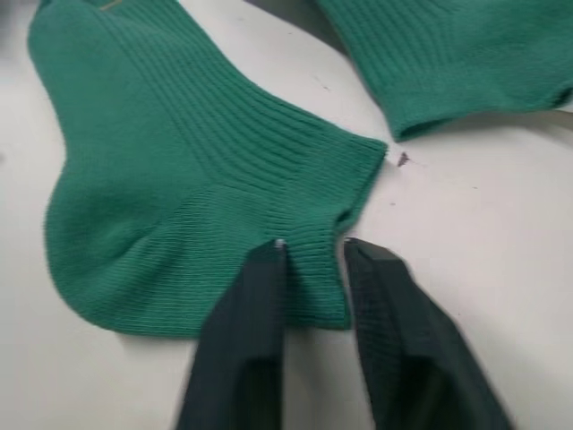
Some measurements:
| camera-nearest of the surface at (527, 367) and the surface at (338, 60) | The surface at (527, 367). |
| camera-nearest of the surface at (61, 89) and the surface at (110, 303) | The surface at (110, 303). |
| depth to the surface at (119, 194) | 112 millimetres. |
| the surface at (278, 236) distance to camera | 105 millimetres. |
| the surface at (376, 165) camera depth | 116 millimetres. |
